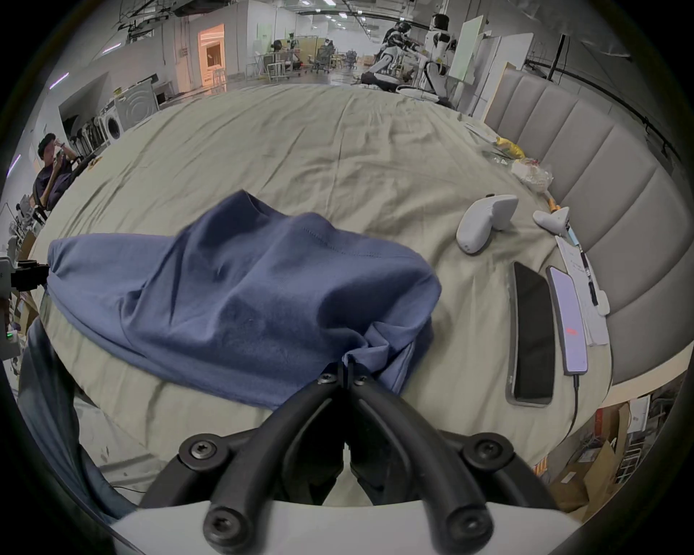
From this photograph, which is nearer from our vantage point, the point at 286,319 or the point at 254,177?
the point at 286,319

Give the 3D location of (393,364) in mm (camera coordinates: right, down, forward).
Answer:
(28, 53, 117)

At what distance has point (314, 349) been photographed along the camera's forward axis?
4.55 inches

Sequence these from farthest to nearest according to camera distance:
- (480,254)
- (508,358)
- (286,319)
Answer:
(480,254) → (508,358) → (286,319)

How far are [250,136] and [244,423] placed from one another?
0.398 meters

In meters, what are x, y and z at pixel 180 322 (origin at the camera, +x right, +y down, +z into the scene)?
(-0.128, 0.034, 0.121)

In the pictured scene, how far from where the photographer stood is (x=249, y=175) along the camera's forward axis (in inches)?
8.68

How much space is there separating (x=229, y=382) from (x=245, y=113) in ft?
1.788

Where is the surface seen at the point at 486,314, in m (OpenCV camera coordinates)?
(0.132, 0.034, 0.163)

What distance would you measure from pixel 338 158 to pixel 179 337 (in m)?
0.276

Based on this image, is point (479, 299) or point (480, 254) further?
point (480, 254)

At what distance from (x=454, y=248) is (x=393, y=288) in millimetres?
118

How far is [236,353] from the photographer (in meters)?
0.113

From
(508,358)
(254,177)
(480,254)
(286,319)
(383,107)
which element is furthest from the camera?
(383,107)

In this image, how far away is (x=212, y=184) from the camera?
208 mm

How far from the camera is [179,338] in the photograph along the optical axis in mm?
110

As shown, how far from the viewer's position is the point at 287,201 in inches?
8.00

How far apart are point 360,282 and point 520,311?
0.183 m

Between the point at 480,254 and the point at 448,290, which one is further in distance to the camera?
the point at 480,254

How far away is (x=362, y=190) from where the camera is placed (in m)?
0.225

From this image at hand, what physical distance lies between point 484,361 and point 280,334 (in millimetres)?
163

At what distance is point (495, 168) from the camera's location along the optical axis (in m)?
0.331

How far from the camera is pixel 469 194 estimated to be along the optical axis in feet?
0.837
